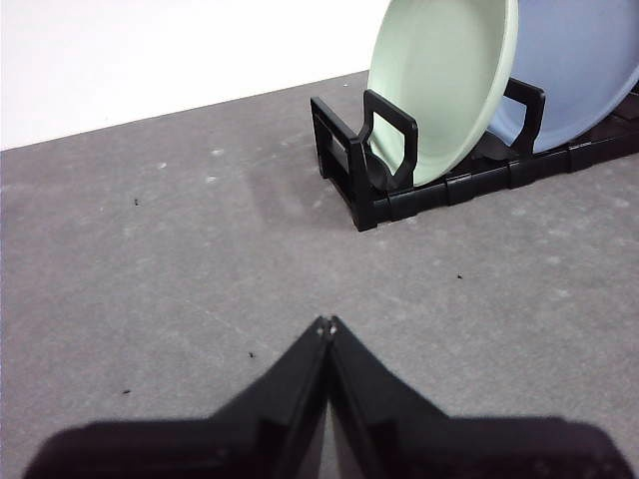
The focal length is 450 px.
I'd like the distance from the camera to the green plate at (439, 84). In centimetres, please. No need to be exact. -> about 39 cm
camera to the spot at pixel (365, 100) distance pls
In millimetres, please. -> about 434 mm
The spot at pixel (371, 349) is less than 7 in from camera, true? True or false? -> false
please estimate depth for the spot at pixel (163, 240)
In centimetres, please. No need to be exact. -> about 39 cm
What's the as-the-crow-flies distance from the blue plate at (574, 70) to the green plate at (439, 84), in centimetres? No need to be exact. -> about 12 cm
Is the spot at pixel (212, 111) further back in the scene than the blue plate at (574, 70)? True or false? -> true
